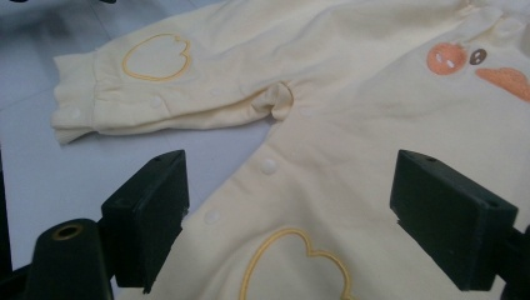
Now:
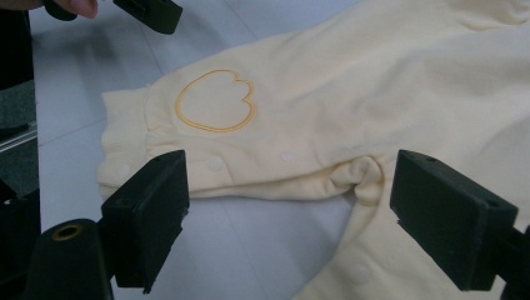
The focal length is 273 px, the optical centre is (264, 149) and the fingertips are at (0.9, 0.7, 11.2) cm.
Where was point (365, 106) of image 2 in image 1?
[283, 50]
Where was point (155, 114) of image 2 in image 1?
[102, 69]
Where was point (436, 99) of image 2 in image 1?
[342, 41]
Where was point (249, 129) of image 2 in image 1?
[185, 75]
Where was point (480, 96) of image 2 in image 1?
[378, 38]
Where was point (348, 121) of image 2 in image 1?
[268, 62]
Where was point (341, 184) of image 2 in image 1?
[260, 107]
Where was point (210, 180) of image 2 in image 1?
[151, 115]
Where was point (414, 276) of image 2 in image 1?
[312, 164]
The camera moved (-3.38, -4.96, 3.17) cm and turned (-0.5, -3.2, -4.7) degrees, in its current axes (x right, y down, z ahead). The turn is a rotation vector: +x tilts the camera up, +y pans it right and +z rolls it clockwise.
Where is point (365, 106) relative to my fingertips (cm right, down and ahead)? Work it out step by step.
In image 1: (283, 50)
Lens distortion: small
With the camera's turn undone = (283, 50) rotated by (0.5, 3.2, 4.7) degrees = (307, 49)
Shift in x = 307 - 365 = -58 px
Pixels from centre = 307 - 264 = 43 px
Depth = (focal length × move right - pixels from centre × move ahead) / shift = (273 × (-3.38) - 43 × 3.17) / (-58) = (-922.74 - 136.31) / (-58) = -1059.05 / (-58) = 18.3 cm
Right of the camera = (x - centre x) × depth / focal length = (365 - 264) × 18.3 / 273 = 6.8 cm
Down from the camera = (y - centre y) × depth / focal length = (106 - 149) × 18.3 / 273 = -2.9 cm
From the fingertips = (right, down, depth) - fingertips = (6.8, -2.9, 18.3) - (0.9, 0.7, 11.2) = (5.9, -3.6, 7.1) cm
Would closing now pinch that exact spot? no
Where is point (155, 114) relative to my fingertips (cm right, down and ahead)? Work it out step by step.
In image 1: (102, 69)
Lens distortion: small
With the camera's turn undone = (102, 69) rotated by (0.5, 3.2, 4.7) degrees = (128, 57)
Shift in y = 57 - 114 = -57 px
Pixels from centre = 57 - 149 = -92 px
Depth = (focal length × move down - pixels from centre × move ahead) / shift = (273 × (-4.96) - (-92) × 3.17) / (-57) = (-1354.08 - (-291.64)) / (-57) = -1062.44 / (-57) = 18.6 cm
Right of the camera = (x - centre x) × depth / focal length = (155 - 264) × 18.6 / 273 = -7.4 cm
Down from the camera = (y - centre y) × depth / focal length = (114 - 149) × 18.6 / 273 = -2.4 cm
From the fingertips = (right, down, depth) - fingertips = (-7.4, -2.4, 18.6) - (0.9, 0.7, 11.2) = (-8.3, -3.1, 7.4) cm
Would closing now pinch that exact spot? no
